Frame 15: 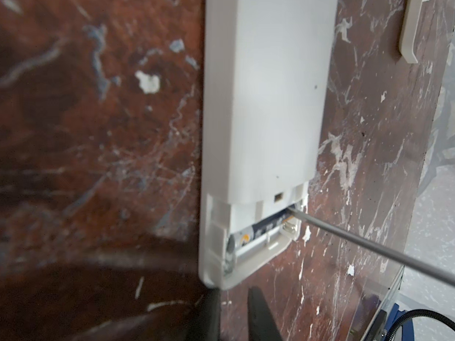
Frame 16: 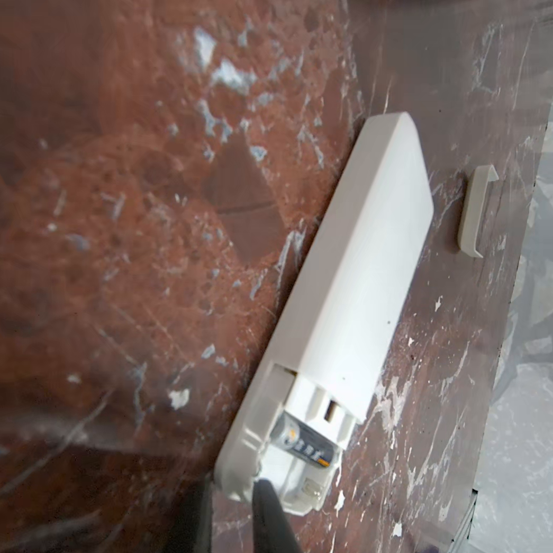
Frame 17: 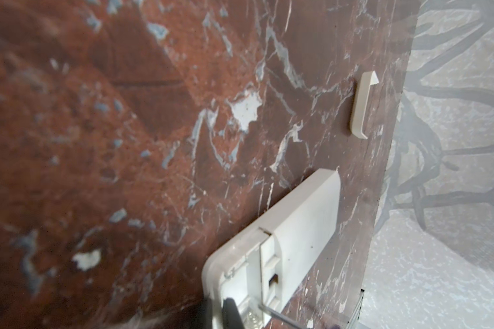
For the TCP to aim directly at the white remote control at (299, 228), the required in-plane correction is 4.8 cm to the right and 1.1 cm up.
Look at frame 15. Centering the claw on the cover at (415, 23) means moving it 15.6 cm to the right and 9.1 cm up.
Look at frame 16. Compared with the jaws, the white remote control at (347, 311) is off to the right.
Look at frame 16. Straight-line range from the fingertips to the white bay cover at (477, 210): 24.5 cm.
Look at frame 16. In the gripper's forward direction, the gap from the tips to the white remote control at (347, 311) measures 3.1 cm.
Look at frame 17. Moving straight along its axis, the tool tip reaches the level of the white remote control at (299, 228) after 4.0 cm.
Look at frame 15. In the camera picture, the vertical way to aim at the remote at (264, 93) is up.
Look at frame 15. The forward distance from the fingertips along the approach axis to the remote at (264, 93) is 1.2 cm.
